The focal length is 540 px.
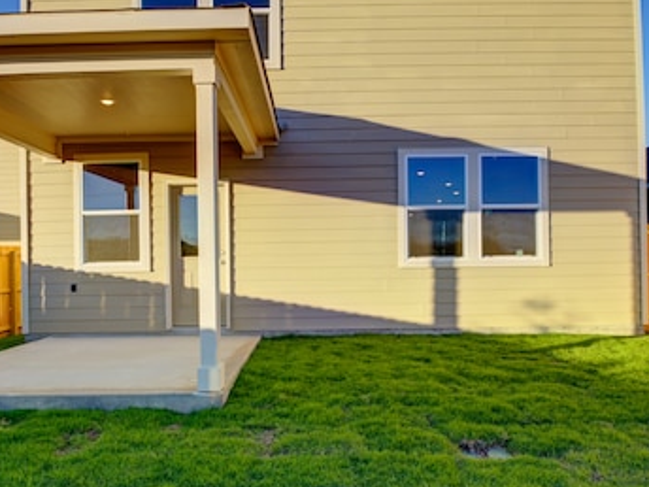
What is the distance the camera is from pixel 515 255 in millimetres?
7510

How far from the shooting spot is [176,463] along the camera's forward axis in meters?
3.02

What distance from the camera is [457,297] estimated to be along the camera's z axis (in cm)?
745

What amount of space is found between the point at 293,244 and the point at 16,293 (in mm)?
4506

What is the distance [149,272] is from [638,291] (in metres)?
6.78

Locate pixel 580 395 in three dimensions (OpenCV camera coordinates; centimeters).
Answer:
(210, 126, 444)

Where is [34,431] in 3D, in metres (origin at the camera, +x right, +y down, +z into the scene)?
(-1.96, 1.28, 3.55)

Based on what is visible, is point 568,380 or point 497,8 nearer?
point 568,380

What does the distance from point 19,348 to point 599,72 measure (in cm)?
842

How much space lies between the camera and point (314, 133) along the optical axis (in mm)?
7447

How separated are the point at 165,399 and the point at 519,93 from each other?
6.19 meters

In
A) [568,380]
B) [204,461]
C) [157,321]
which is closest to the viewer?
[204,461]

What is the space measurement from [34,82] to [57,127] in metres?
2.12

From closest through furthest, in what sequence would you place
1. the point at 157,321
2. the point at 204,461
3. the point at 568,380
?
the point at 204,461
the point at 568,380
the point at 157,321

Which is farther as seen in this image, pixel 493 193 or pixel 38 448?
pixel 493 193

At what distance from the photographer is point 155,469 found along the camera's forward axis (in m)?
2.94

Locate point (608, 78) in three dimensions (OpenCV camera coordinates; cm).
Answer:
(392, -227, 762)

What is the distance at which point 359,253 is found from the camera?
7420mm

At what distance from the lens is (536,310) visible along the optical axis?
748 centimetres

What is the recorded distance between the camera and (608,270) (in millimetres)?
7535

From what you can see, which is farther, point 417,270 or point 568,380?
point 417,270

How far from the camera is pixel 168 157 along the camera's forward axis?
7.47 m

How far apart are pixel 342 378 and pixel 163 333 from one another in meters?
3.36
